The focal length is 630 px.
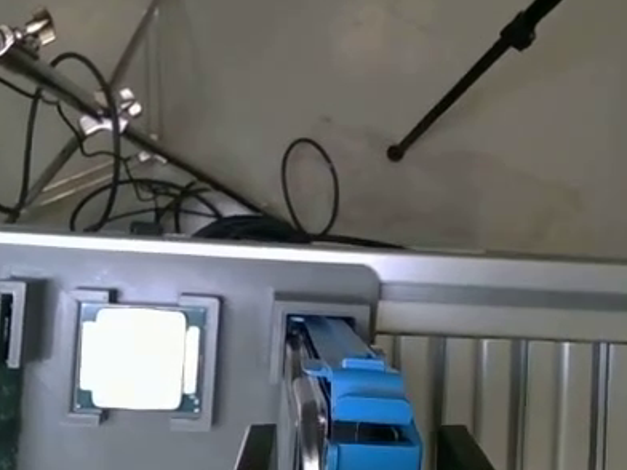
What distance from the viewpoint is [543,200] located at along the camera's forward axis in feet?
3.866

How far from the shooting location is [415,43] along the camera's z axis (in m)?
1.171

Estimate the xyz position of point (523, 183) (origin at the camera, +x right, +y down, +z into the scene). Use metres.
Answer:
(0.394, -0.098, 1.177)

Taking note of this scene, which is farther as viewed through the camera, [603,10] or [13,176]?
[603,10]

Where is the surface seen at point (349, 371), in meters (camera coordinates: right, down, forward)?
(0.008, 0.030, 0.141)

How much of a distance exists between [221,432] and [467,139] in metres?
0.984

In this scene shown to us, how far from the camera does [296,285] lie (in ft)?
0.938

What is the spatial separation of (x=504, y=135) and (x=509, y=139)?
13 mm

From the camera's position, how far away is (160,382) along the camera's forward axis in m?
0.270

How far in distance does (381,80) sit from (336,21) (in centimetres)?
13.9

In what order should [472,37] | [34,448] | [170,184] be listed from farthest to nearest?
[472,37], [170,184], [34,448]

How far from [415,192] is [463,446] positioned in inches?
40.97

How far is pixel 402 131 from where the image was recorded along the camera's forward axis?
1.163 metres

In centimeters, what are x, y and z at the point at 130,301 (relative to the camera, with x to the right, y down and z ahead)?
(-8.0, 2.9, 27.8)

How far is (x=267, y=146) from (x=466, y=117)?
0.375 metres

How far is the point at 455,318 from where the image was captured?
11.78 inches

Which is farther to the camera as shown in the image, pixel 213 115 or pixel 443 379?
pixel 213 115

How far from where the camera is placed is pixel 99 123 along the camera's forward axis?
752 mm

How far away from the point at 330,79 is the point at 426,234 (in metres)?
0.337

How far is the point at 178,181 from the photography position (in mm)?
1100

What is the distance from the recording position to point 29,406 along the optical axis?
0.277 metres

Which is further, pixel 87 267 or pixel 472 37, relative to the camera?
pixel 472 37

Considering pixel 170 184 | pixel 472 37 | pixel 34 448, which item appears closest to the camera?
pixel 34 448
